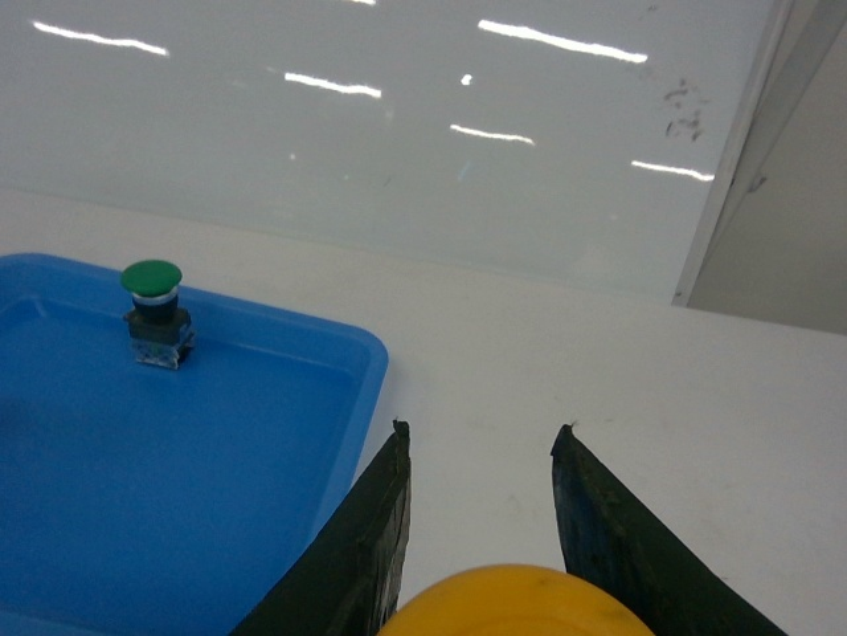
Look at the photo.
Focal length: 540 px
- gripper aperture needed for the green button at [148, 278]?
- 3.7cm
- From where this photo was taken, how far away is the green button at [148, 278]?
- 36.0cm
